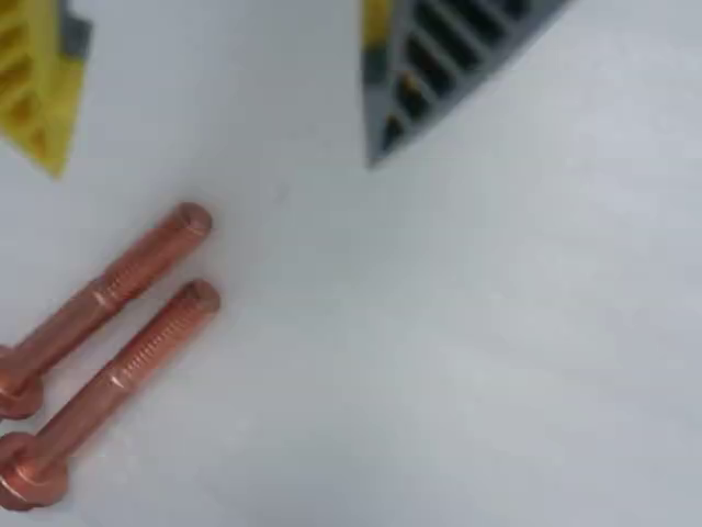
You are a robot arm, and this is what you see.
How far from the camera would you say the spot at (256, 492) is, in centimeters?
~17.8 cm
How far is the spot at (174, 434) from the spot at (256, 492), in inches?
~1.4 in
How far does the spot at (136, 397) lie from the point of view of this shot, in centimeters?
~18.1 cm
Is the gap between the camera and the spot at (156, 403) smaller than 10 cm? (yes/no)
No
